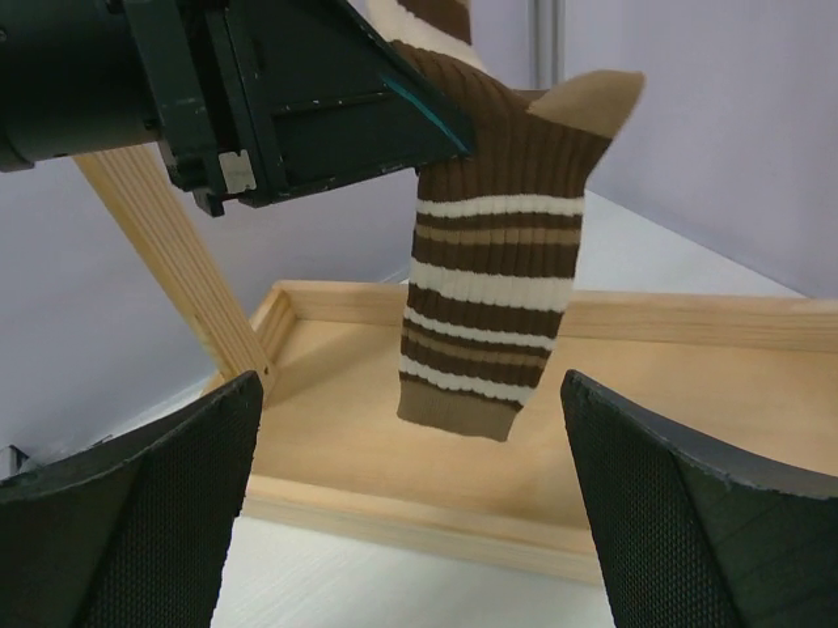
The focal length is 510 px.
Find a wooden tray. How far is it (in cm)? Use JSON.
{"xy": [743, 369], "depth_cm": 42.9}
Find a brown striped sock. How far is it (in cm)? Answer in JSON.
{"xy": [499, 212], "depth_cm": 20.0}
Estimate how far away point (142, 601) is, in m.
0.085
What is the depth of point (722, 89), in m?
0.478
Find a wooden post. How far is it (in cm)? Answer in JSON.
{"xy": [126, 177], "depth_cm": 33.4}
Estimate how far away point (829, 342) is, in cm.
41.9
